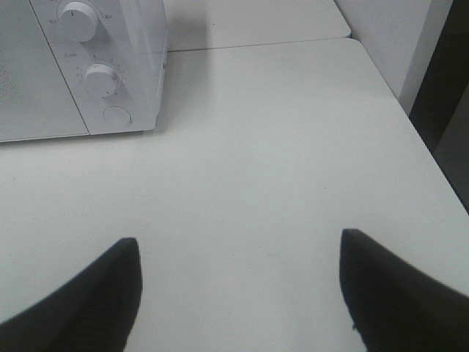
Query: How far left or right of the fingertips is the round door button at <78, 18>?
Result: Left by 15.3 centimetres.
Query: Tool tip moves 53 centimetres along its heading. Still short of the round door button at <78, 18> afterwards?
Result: No.
